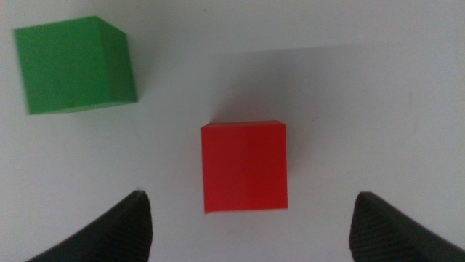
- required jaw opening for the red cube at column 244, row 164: 4.7 cm
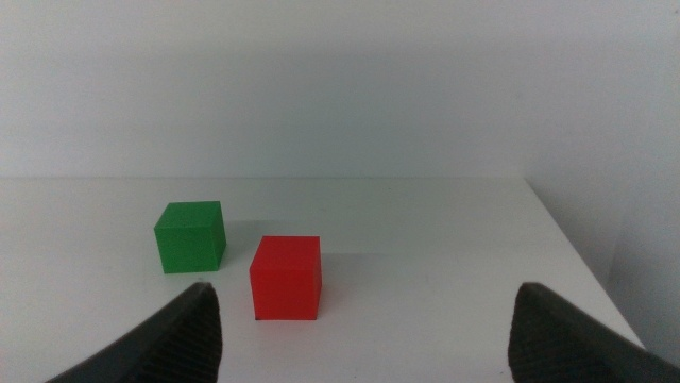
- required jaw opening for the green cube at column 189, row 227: 6.5 cm
